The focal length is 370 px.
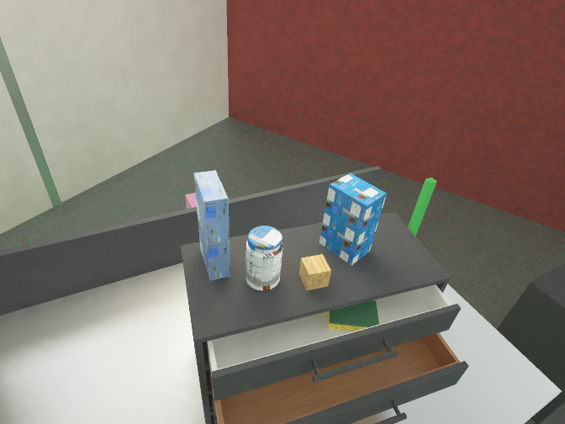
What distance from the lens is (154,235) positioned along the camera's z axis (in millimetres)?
1099

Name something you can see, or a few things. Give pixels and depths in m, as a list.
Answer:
- sponge (354, 317): 0.715 m
- box (213, 224): 0.610 m
- jar (263, 257): 0.620 m

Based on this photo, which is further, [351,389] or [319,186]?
[319,186]

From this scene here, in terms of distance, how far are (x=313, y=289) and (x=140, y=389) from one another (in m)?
0.516

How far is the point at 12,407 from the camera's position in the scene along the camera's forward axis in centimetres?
84.8

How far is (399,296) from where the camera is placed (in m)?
0.796

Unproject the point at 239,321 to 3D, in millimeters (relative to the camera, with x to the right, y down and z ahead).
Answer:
(-71, 185, 624)

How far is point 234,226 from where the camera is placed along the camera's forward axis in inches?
48.27

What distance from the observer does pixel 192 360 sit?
951mm

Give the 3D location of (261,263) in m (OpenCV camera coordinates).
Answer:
(-0.034, 0.089, 0.629)

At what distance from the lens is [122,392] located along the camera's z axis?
88.2 cm

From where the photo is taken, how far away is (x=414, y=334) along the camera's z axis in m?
0.693

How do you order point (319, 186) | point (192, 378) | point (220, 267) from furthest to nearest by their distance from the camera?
point (319, 186)
point (192, 378)
point (220, 267)

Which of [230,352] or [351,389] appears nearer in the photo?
[230,352]

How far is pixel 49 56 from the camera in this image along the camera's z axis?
2410mm

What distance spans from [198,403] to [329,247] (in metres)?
0.482

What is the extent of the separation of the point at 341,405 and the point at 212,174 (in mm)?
454

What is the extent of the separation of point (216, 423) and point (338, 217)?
19.53 inches
